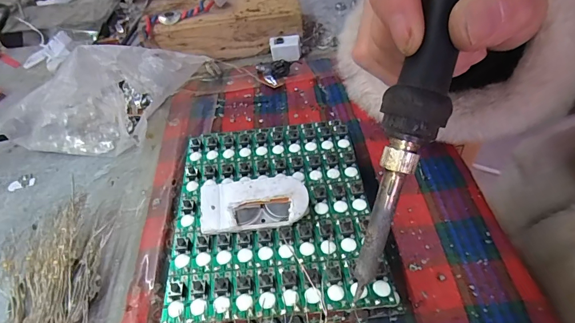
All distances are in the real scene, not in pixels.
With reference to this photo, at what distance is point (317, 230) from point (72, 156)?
0.649 feet

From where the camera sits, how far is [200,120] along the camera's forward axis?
0.282 meters

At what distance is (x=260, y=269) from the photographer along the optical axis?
163 mm

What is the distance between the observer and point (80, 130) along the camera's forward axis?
27.8 centimetres

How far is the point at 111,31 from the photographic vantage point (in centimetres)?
40.0

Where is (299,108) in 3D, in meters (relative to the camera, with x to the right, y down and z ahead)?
(0.009, -0.041, 0.286)

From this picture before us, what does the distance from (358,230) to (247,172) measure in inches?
2.61

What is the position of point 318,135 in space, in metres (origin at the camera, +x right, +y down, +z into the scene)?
(0.018, -0.015, 0.219)

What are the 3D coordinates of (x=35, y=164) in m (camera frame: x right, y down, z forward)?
(-0.182, 0.002, 0.266)

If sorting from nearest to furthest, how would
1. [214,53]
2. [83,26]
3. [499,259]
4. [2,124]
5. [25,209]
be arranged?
[499,259] < [25,209] < [2,124] < [214,53] < [83,26]

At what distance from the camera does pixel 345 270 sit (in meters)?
0.160

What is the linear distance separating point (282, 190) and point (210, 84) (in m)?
0.171

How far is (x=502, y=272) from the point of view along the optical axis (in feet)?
0.597

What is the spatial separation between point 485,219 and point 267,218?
12.0cm

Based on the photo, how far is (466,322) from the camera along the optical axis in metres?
0.167

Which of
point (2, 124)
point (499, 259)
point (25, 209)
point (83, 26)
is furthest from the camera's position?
point (83, 26)

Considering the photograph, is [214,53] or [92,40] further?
[92,40]

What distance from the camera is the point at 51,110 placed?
26.2 cm

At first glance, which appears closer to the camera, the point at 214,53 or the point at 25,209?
the point at 25,209

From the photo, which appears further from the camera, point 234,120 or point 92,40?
point 92,40

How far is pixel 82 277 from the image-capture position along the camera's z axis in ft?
0.619

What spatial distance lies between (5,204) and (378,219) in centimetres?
24.4

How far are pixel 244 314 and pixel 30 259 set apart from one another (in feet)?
0.421
